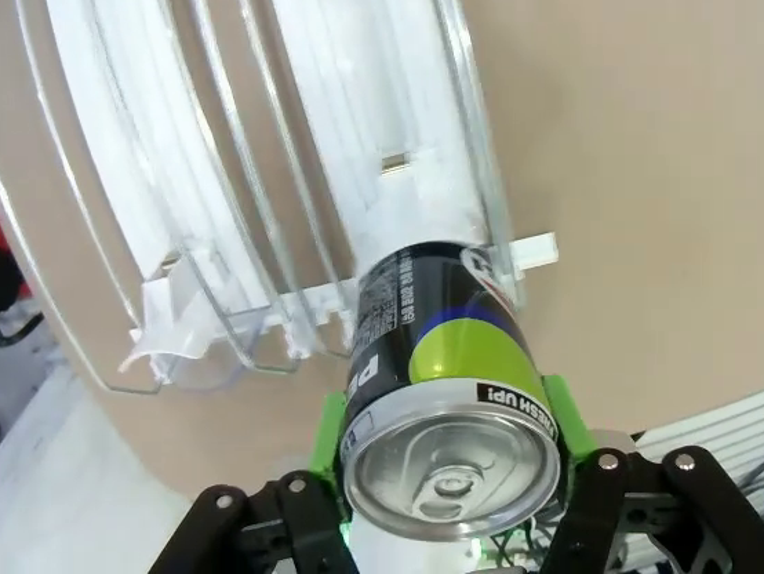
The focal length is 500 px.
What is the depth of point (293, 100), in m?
0.209
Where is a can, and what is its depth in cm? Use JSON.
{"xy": [448, 443], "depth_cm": 10.9}
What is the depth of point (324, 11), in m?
0.190
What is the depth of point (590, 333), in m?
0.283
